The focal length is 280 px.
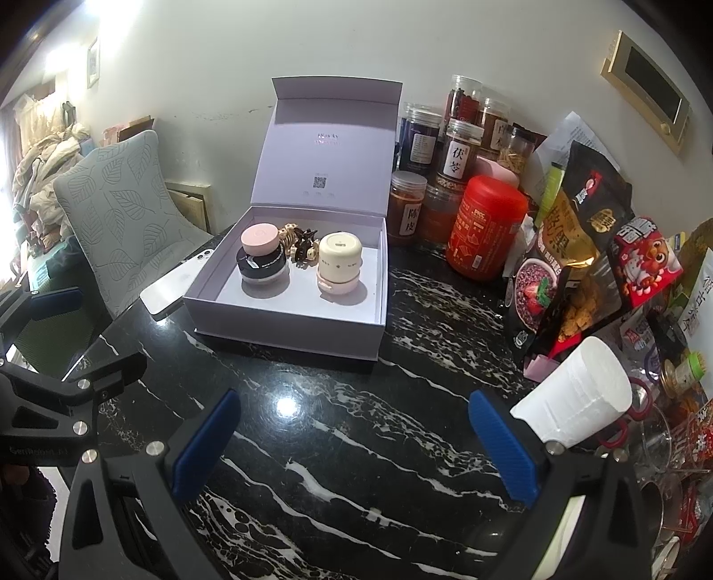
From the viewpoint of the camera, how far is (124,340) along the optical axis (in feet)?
0.894

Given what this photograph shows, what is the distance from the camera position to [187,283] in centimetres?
34.3

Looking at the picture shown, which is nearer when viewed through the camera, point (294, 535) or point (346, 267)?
point (294, 535)

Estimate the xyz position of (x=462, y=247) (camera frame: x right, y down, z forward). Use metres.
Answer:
(0.167, -0.095, 0.394)

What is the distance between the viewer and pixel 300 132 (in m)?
0.392

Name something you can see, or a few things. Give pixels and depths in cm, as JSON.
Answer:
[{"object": "white paper roll", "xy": [575, 399], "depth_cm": 16.4}, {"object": "red canister", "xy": [488, 227], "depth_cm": 34.7}]

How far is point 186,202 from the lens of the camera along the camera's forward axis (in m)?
0.882

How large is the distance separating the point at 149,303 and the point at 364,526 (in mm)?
381

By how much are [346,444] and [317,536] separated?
9.4cm

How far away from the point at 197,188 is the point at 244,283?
0.773 m

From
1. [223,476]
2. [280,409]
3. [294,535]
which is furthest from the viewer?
[280,409]

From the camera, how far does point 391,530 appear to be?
0.177 metres

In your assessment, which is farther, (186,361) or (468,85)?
(468,85)

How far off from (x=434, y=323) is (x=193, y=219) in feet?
3.338

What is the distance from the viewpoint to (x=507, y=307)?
347mm

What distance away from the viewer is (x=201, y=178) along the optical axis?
816 millimetres

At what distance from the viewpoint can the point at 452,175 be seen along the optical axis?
0.387m

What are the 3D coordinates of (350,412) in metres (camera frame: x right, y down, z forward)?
(-0.003, 0.101, 0.255)
